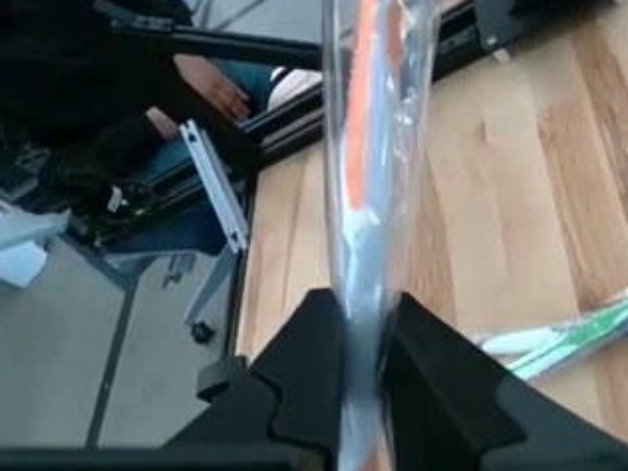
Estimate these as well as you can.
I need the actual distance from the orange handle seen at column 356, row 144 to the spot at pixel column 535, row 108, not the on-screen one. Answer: ~0.486 m
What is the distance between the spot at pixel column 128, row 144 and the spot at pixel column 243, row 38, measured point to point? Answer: ~0.313 m
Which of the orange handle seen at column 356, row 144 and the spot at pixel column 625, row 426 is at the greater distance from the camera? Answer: the spot at pixel column 625, row 426
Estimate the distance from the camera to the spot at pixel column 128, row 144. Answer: ~0.859 m
